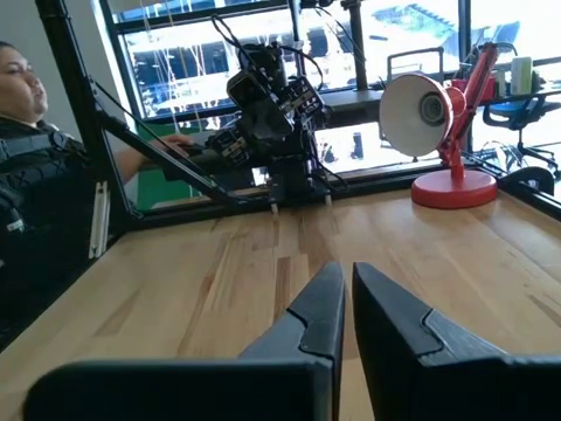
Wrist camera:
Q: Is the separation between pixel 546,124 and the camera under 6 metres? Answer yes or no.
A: Yes
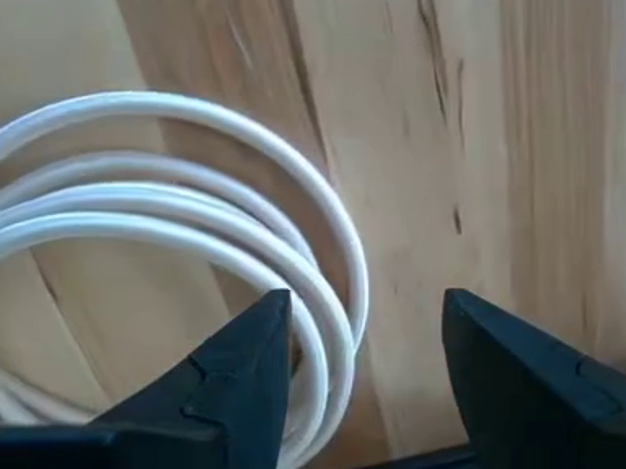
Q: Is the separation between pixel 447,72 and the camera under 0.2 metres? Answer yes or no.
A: Yes
